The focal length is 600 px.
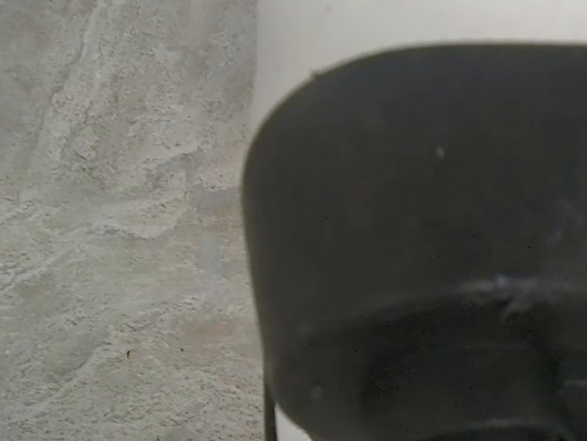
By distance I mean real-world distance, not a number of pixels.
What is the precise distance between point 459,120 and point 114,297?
25.9 cm

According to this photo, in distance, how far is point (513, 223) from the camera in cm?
5.8

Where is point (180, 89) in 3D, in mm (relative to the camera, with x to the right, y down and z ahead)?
(-53, -62, 372)

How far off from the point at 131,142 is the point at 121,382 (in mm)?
122

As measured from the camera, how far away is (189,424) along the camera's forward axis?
0.267 m

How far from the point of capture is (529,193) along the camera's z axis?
0.059 m

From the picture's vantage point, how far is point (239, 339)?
286 mm

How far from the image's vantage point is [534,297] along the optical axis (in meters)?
0.056

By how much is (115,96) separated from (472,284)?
0.336 meters

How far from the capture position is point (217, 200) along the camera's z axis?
1.083 ft

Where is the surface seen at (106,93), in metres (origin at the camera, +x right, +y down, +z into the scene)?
(-0.088, -0.057, 0.373)

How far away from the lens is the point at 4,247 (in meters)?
0.322

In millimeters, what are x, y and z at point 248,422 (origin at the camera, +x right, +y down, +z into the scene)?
(-18, 80, 264)

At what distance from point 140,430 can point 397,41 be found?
22.5 cm

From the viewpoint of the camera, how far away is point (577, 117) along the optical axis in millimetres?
62

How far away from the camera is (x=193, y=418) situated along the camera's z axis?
0.268 m
